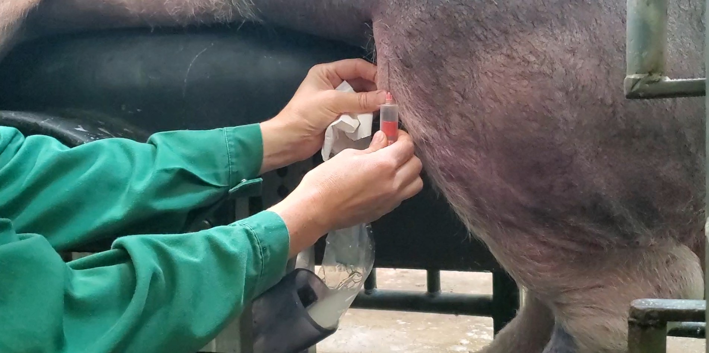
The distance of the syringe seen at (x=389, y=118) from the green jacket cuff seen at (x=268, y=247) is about 0.26 metres.
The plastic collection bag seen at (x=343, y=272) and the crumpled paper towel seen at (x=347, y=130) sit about 0.25 metres from each other.
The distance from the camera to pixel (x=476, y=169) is 1.04 metres.
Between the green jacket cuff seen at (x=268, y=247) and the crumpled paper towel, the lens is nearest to the green jacket cuff.
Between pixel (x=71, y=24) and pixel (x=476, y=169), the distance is 0.71 metres.
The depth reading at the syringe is 1.12 metres.
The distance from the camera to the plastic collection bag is 1.31 metres.
